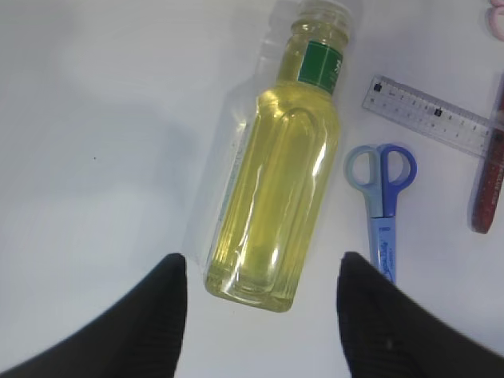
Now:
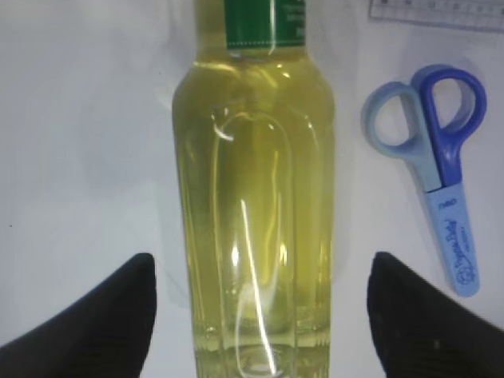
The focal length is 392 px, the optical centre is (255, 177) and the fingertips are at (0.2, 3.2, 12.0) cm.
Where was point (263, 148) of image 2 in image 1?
[298, 141]
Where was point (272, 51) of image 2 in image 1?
[317, 89]
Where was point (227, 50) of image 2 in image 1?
[295, 80]
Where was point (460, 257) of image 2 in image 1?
[386, 271]
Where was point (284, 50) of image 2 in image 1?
[323, 90]
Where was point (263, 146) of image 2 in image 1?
[299, 139]
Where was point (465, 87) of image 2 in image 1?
[406, 161]
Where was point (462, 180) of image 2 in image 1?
[395, 216]
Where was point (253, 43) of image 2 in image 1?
[310, 81]
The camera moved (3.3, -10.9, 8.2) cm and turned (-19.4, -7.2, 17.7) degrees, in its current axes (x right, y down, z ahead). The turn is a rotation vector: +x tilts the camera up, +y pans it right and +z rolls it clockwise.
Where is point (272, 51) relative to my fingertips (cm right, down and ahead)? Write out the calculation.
Same point in image 1: (317, 89)
Lens distortion: small
Corrected for the turn = (317, 89) rotated by (19.4, 7.2, -17.7) degrees = (324, -98)
Shift in y = -98 − 51 = -149 px
Pixels from centre = -98 − 177 = -275 px
Depth = (focal length × move down − pixels from centre × move ahead) ÷ shift = (392 × (-10.9) − (-275) × 8.2) ÷ (-149) = (-4272.8 − (-2255)) ÷ (-149) = -2017.8 ÷ (-149) = 13.5 cm
Right of the camera = (x − centre x) × depth ÷ focal length = (272 − 255) × 13.5 ÷ 392 = 0.6 cm
Down from the camera = (y − centre y) × depth ÷ focal length = (51 − 177) × 13.5 ÷ 392 = -4.3 cm
Offset = (right, down, depth) − fingertips = (0.6, -4.3, 13.5) − (0.2, 3.2, 12.0) = (0.4, -7.5, 1.5) cm
Between the fingers? no
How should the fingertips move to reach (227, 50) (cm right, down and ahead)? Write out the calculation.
Same point in image 1: (295, 80)
Lens distortion: small
Corrected for the turn = (295, 80) rotated by (19.4, 7.2, -17.7) degrees = (296, -100)
Shift in y = -100 − 50 = -150 px
Pixels from centre = -100 − 177 = -277 px
Depth = (focal length × move down − pixels from centre × move ahead) ÷ shift = (392 × (-10.9) − (-277) × 8.2) ÷ (-150) = (-4272.8 − (-2271.4)) ÷ (-150) = -2001.4 ÷ (-150) = 13.3 cm
Right of the camera = (x − centre x) × depth ÷ focal length = (227 − 255) × 13.3 ÷ 392 = -1.0 cm
Down from the camera = (y − centre y) × depth ÷ focal length = (50 − 177) × 13.3 ÷ 392 = -4.3 cm
Offset = (right, down, depth) − fingertips = (-1.0, -4.3, 13.3) − (0.2, 3.2, 12.0) = (-1.2, -7.5, 1.3) cm
Between the fingers? no
